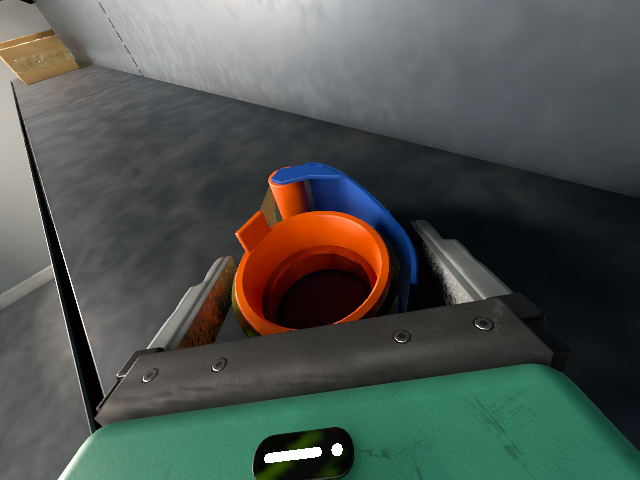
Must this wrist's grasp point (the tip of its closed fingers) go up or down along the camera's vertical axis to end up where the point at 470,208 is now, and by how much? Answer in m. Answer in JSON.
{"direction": "up", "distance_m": 0.033}

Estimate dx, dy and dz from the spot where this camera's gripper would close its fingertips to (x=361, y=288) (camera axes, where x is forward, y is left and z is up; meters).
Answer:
(0.008, -0.027, -0.024)

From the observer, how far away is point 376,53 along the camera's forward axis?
0.842ft

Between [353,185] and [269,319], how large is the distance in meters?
0.094

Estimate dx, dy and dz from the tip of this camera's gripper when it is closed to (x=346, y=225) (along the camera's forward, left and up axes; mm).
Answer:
(-18, -15, 16)

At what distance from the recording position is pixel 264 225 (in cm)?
14.3

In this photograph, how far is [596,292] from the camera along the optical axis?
14.7 centimetres

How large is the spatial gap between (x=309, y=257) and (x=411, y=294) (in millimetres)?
77

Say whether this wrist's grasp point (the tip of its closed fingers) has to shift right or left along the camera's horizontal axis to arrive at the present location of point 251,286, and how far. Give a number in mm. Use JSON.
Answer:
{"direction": "left", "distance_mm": 36}

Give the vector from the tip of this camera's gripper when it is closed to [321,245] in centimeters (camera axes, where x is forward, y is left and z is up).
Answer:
(0.4, -0.1, 0.4)

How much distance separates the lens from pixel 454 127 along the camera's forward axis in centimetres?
24.8

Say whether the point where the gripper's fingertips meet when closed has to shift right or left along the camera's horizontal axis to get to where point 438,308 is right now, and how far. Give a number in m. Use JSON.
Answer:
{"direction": "right", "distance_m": 0.033}

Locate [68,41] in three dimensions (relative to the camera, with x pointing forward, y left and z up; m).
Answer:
(1.390, 1.348, 1.064)

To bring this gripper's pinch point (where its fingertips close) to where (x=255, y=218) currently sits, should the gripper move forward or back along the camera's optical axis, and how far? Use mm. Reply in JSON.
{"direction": "back", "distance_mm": 29}

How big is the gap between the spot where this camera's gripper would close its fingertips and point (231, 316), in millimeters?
77

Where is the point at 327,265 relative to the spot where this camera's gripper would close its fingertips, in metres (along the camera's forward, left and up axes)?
(0.020, -0.005, -0.010)

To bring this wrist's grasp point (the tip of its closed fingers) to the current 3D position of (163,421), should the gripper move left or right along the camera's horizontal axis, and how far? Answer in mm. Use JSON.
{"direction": "left", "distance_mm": 37}

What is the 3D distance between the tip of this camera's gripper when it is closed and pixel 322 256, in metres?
0.014

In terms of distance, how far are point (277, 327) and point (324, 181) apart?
119 mm

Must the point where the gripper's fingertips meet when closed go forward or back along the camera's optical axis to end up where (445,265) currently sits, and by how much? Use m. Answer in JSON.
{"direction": "back", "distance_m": 0.053}
